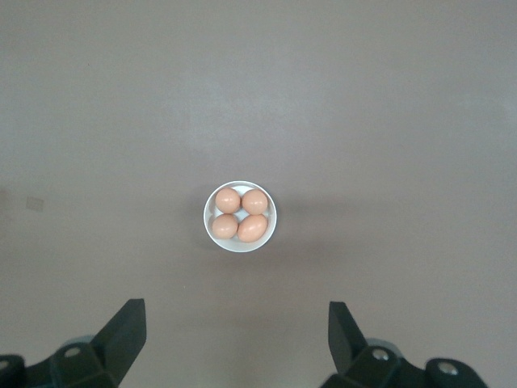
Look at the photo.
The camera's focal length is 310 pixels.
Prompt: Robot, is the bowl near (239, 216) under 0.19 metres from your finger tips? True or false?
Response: false

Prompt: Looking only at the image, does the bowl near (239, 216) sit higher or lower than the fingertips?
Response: higher

